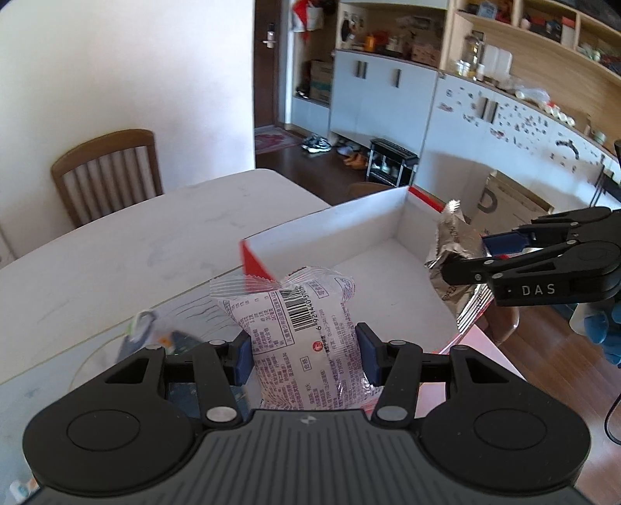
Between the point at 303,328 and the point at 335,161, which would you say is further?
the point at 335,161

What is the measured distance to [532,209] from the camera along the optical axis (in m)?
1.24

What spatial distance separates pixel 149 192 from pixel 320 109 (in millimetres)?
2066

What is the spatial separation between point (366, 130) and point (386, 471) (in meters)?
2.50

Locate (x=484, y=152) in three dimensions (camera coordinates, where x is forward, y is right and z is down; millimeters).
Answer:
(1492, 1114, -664)

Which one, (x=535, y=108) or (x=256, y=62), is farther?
(x=256, y=62)

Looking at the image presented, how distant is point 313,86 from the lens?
2.48 m

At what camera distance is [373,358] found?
4.10 inches

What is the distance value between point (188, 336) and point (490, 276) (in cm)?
33.3

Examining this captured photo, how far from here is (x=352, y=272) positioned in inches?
17.02

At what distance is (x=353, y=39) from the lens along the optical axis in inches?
79.42

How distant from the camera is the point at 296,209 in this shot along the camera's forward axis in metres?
0.55

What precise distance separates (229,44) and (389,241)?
1.08 m

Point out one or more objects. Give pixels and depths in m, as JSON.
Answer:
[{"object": "white marble table", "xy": [128, 241], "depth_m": 0.460}, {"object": "barcode", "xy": [298, 309], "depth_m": 0.132}]

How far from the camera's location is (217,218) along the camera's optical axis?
51.8cm

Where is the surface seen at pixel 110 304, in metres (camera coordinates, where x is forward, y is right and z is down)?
(0.358, -0.293, 0.068)

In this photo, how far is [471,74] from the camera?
1433 mm

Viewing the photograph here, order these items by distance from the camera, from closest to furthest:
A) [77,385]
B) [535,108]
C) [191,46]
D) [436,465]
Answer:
[436,465], [77,385], [191,46], [535,108]
